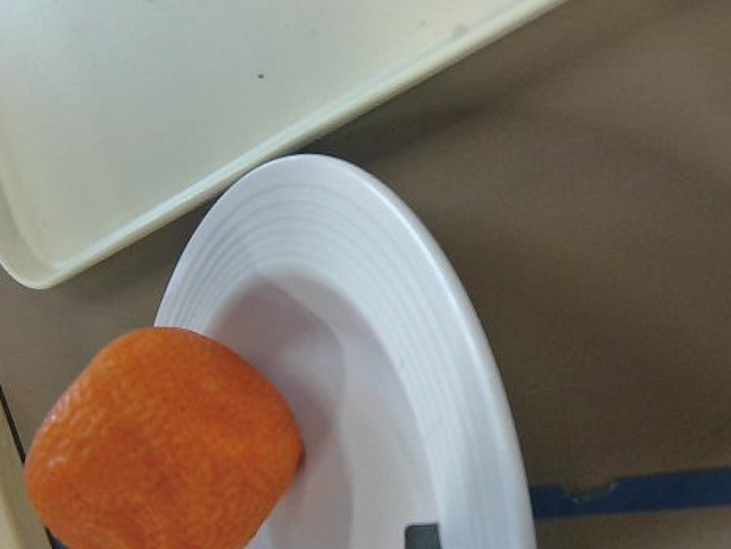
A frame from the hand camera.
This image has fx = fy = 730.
### is the spot at (143,128) closer than 20 inches to the camera
Yes.

### Is the spot at (442,16) nearer the camera than the spot at (423,257) is?
No.

### Calculate the distance from the spot at (423,257) to the spot at (480,150). I need it in inches.
Measured point to point, the spot at (423,257) and the spot at (480,150) are 2.5 inches apart.

### Report the point-to-point distance between the spot at (233,423) and the spot at (555,480). I need it in inches.
The distance from the spot at (233,423) to the spot at (555,480) is 3.7 inches.

### The spot at (233,423) — depth (inches)?
The spot at (233,423) is at a depth of 8.4 inches.

